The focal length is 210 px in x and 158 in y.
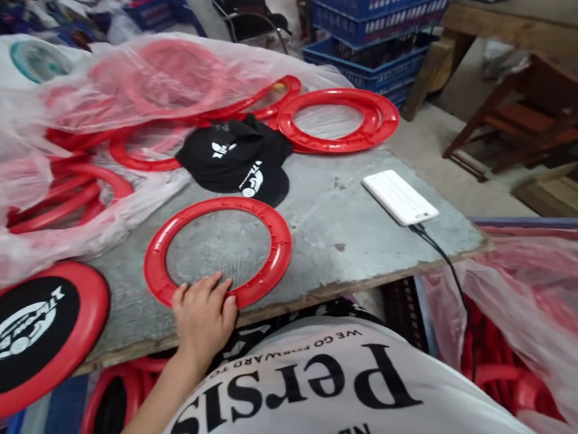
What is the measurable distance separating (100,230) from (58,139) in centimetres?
43.2

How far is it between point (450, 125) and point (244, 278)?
5.336 ft

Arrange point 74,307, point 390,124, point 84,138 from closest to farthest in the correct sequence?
1. point 74,307
2. point 390,124
3. point 84,138

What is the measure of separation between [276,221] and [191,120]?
0.50m

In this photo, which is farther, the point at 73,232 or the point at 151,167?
the point at 151,167

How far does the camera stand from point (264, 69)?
51.4 centimetres

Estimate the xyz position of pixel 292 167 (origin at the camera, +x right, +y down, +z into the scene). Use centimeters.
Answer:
(0.7, -15.9, 50.3)

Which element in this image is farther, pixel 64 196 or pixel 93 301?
pixel 64 196

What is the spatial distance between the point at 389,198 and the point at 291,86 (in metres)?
0.55

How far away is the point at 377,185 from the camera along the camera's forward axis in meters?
0.42

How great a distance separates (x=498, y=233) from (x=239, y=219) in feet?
2.60

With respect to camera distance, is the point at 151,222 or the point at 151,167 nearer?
the point at 151,222

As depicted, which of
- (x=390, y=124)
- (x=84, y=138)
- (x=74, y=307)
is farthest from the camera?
(x=84, y=138)

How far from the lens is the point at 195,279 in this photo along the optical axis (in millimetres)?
416

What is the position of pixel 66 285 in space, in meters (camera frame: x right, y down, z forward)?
(-0.448, 0.182, 0.431)

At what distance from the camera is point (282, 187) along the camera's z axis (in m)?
0.48

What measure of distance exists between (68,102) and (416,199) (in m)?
0.86

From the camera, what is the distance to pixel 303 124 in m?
0.55

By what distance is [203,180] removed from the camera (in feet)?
1.71

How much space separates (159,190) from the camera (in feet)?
1.66

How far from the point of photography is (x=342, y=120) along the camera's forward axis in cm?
55.3

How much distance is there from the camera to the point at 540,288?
2.167ft

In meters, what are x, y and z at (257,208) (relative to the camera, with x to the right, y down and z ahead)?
(-0.068, -0.024, 0.454)
